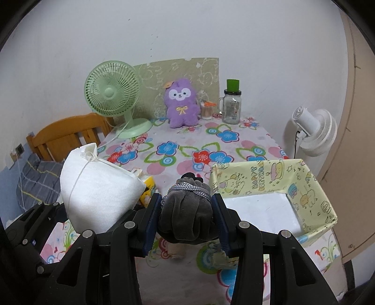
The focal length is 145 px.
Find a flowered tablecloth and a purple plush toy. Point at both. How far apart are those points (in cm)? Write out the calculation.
Flowered tablecloth: pixel (187, 146), depth ≈ 47.1 cm
Purple plush toy: pixel (182, 103), depth ≈ 54.6 cm
Difference in the image plane ≈ 18.1 cm
Depth difference = 54.6 - 47.1 = 7.5 cm
Total distance = √(difference in the image plane² + depth difference²) = √(18.1² + 7.5²) = 19.6 cm
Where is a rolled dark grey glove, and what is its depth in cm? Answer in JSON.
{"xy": [187, 216], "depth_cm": 9.5}
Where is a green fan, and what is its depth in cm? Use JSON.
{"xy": [112, 94], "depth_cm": 40.3}
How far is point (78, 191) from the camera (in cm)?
9.5
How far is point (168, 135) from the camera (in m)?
0.542
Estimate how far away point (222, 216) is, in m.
0.087
